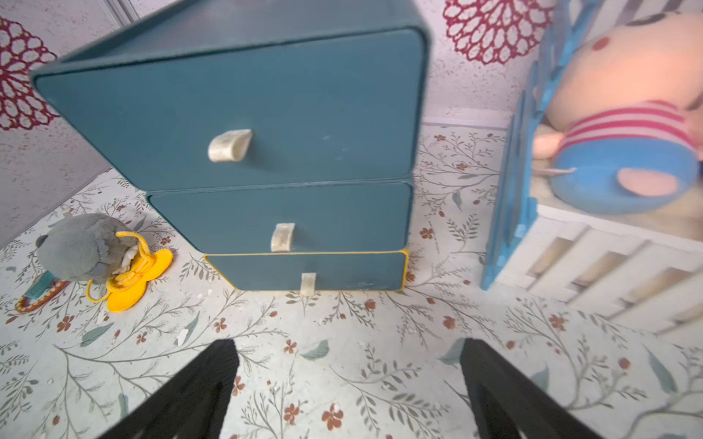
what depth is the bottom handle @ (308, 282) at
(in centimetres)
23.5 cm.
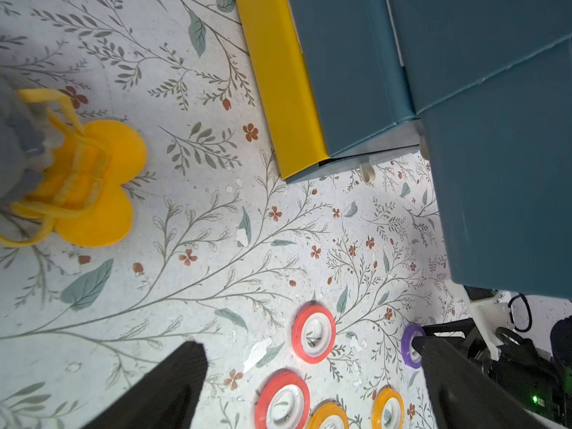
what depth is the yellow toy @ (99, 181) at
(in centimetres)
15.9 cm.
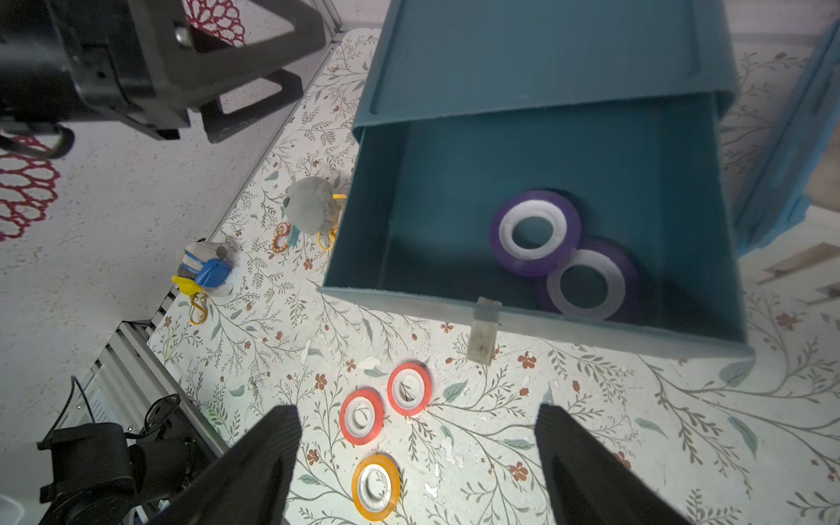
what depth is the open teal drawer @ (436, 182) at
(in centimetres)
23.4 cm.
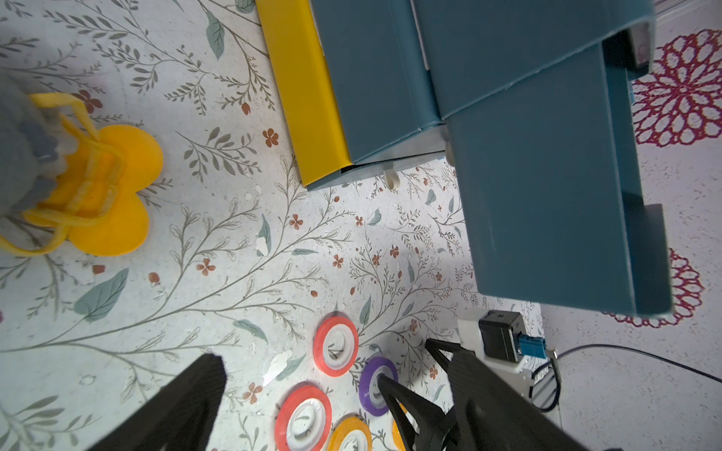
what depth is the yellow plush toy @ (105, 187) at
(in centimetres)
15.7 cm.
